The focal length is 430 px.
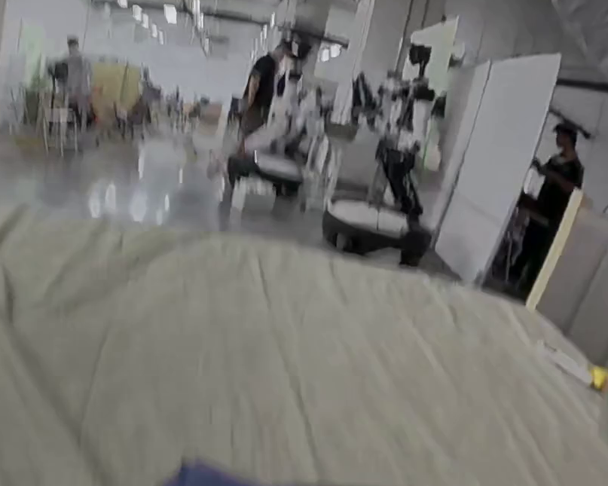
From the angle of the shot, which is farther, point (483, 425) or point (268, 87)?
point (268, 87)

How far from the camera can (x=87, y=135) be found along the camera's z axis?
543.0 cm

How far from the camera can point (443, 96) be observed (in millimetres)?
2720

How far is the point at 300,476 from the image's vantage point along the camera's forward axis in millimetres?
332

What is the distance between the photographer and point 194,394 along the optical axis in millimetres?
395

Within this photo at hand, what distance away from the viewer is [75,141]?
4.697 meters

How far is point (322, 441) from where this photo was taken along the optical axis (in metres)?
0.386

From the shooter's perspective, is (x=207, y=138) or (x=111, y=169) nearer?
(x=111, y=169)

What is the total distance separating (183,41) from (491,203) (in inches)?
212.83

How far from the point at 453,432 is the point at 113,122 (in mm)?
6617

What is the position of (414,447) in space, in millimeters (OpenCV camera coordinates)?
(130, 211, 425)

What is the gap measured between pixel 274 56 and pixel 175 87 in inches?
110.24

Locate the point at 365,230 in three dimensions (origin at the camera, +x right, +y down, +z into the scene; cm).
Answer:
(38.9, -8.6, 275.6)

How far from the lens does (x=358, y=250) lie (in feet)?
9.245

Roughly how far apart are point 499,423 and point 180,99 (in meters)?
6.807

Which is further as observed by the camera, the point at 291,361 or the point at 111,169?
the point at 111,169

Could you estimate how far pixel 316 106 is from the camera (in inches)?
159.93

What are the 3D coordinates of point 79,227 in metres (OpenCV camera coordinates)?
(-0.427, -0.049, 0.766)

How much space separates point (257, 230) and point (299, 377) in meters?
2.547

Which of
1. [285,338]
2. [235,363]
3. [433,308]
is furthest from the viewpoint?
[433,308]

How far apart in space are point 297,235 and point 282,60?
1895 mm

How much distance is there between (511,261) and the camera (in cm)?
435.3

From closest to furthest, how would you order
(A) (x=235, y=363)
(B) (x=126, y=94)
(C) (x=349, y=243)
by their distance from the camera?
1. (A) (x=235, y=363)
2. (C) (x=349, y=243)
3. (B) (x=126, y=94)
